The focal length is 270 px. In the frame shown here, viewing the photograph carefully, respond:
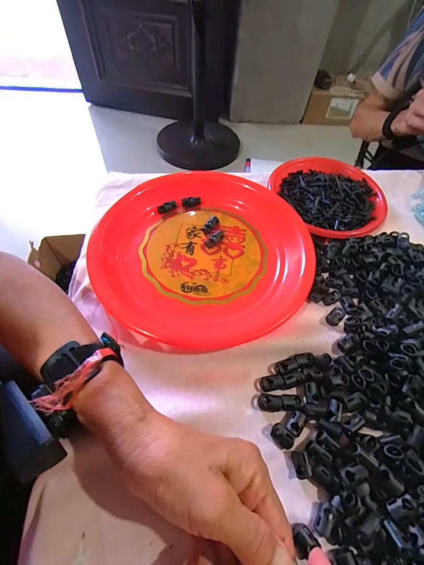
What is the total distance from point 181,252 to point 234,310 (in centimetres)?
10.0

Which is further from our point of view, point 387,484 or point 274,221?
point 274,221

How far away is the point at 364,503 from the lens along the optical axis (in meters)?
0.21

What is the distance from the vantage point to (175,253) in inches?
13.43

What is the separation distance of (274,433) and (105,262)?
0.832 feet

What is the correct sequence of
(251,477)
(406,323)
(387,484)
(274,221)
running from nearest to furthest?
(251,477) < (387,484) < (406,323) < (274,221)

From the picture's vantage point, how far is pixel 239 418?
24.5 centimetres

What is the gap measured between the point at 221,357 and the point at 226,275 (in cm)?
9.8

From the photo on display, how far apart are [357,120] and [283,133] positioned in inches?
33.79

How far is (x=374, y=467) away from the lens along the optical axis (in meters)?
0.21

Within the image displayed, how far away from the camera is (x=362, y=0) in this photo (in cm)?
121.1

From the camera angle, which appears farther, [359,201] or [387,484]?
[359,201]

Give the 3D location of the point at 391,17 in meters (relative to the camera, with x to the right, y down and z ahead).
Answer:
(0.840, -1.240, 1.281)

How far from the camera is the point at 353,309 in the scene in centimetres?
30.1

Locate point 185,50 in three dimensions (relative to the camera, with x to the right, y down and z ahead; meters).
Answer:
(-0.119, -1.035, 1.222)

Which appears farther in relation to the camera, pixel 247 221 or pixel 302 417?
pixel 247 221

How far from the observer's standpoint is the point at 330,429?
237mm

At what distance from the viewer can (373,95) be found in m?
0.66

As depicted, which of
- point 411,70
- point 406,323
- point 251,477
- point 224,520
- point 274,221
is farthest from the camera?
point 411,70

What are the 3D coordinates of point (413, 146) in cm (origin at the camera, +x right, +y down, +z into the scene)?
(47.4, -32.1, 64.5)

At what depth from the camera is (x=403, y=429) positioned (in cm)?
23.7

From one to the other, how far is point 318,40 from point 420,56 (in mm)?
894

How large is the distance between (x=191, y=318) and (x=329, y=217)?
0.771 ft
